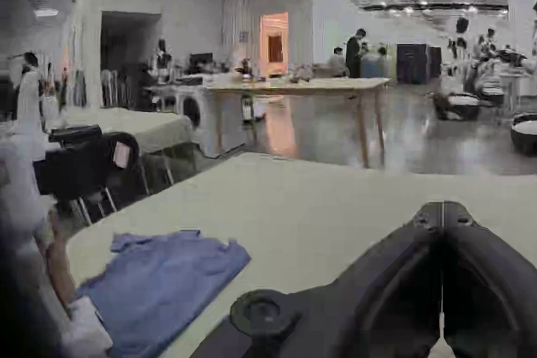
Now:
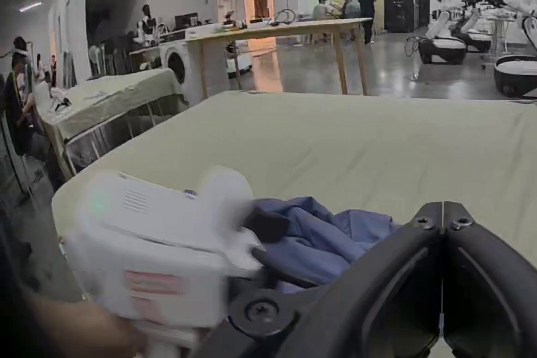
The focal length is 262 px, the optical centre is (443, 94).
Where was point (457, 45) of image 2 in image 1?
[472, 101]
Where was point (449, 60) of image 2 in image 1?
[464, 117]
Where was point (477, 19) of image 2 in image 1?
[491, 74]
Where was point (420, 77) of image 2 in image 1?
[435, 134]
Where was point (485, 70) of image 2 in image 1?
[500, 127]
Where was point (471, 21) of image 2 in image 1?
[484, 75]
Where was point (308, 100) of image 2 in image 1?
[337, 174]
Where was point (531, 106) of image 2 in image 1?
out of view
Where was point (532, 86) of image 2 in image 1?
out of view
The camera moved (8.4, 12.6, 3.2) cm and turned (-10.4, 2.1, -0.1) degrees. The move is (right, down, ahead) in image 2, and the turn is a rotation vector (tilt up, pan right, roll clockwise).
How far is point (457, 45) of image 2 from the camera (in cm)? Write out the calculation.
Same point in image 1: (472, 101)
Lens distortion: small
Corrected for the turn = (472, 101) rotated by (10.4, -2.1, 0.1) degrees = (463, 53)
Parallax in y = 53 − 45 = 8 px, too small to triangulate
Depth ≈ 374.4 cm
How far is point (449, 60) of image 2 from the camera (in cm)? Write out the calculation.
Same point in image 1: (464, 117)
Lens distortion: small
Corrected for the turn = (464, 117) rotated by (10.4, -2.1, 0.1) degrees = (454, 69)
Parallax in y = 69 − 60 = 9 px, too small to triangulate
Depth ≈ 377.2 cm
